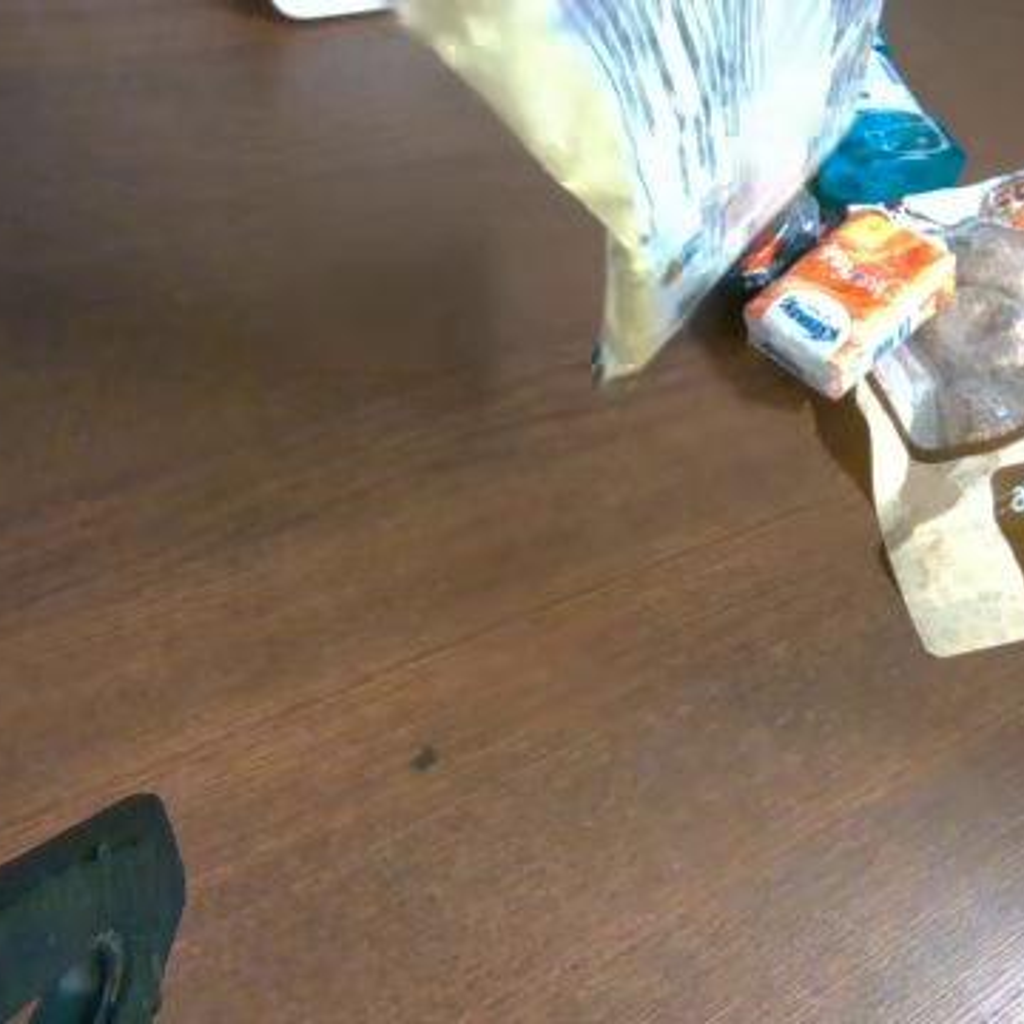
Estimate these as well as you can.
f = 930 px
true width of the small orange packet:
5.3 cm
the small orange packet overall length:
7.9 cm
